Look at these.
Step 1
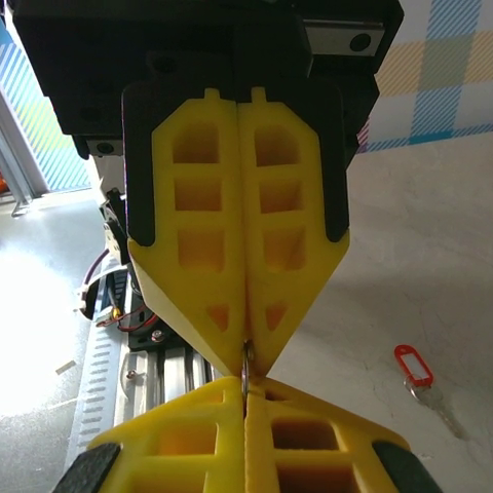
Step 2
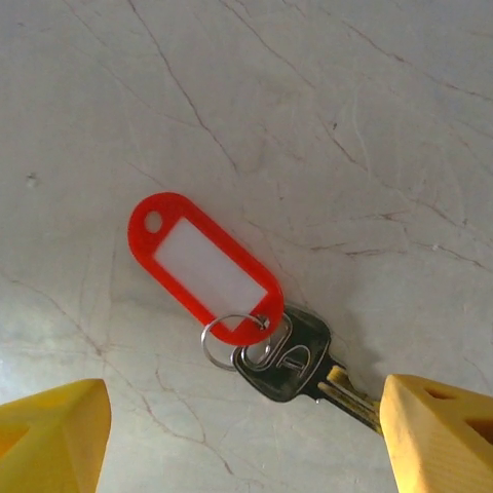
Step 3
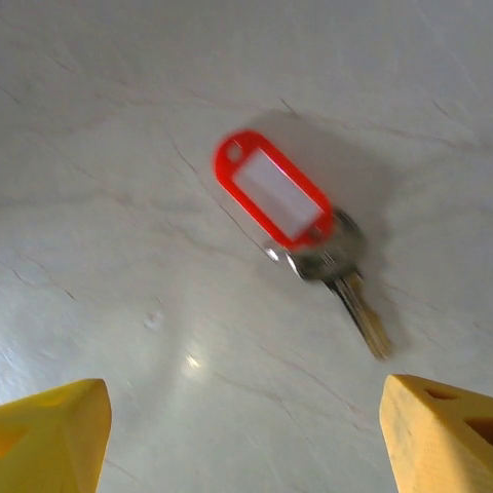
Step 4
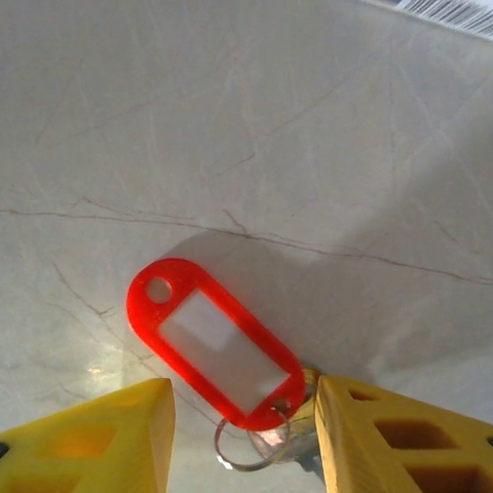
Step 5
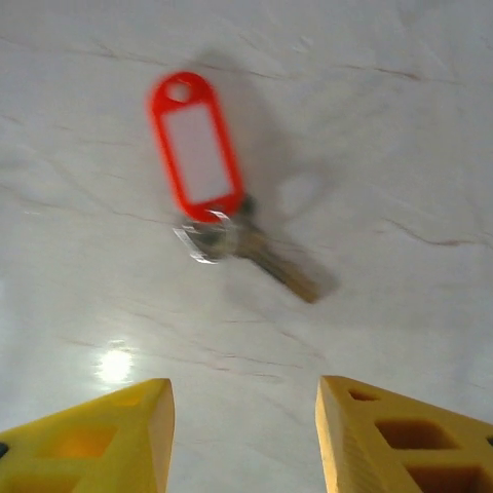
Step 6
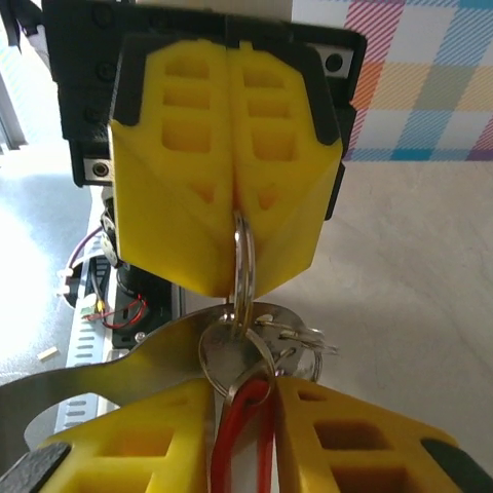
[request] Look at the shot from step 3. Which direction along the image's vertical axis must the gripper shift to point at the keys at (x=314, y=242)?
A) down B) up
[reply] B)
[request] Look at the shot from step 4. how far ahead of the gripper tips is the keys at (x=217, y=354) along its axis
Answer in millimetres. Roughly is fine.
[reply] 8 millimeters.
